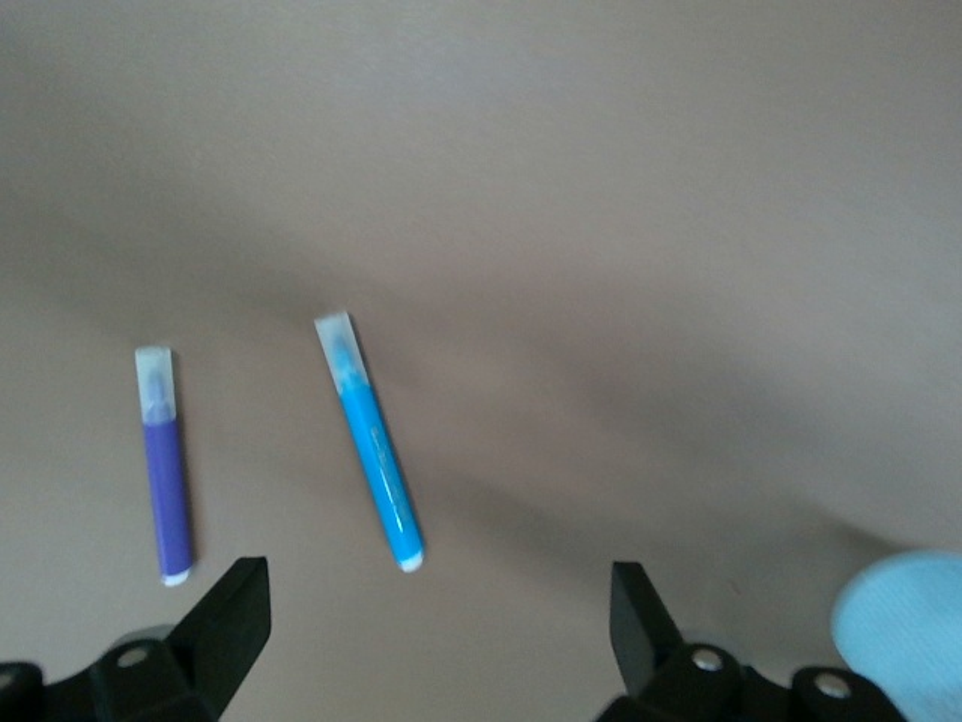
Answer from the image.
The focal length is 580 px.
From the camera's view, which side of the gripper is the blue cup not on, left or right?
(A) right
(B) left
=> (B) left
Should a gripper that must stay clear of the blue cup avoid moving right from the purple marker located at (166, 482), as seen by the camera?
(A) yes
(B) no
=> (A) yes
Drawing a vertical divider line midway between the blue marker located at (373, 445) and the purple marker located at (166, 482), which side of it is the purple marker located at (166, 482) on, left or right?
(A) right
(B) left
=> (B) left
